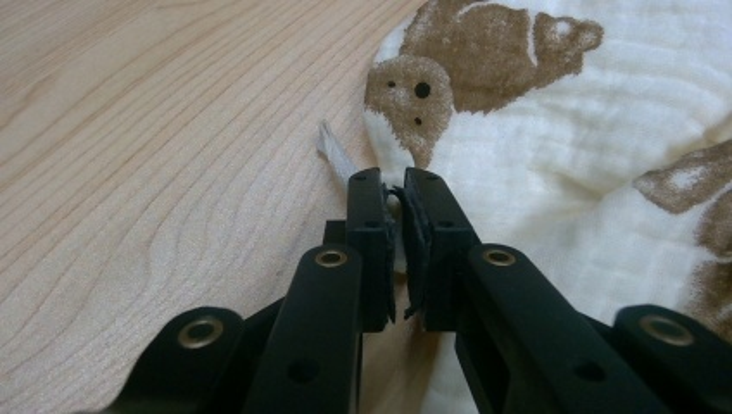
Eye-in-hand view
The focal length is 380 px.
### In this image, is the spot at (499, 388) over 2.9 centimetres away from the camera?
yes

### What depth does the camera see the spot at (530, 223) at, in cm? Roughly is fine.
approx. 10 centimetres

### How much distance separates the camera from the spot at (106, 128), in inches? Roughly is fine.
approx. 5 inches

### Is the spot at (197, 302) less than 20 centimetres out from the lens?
yes

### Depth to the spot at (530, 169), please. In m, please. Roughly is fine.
approx. 0.10 metres

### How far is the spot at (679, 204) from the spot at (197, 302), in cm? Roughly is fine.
approx. 13 centimetres

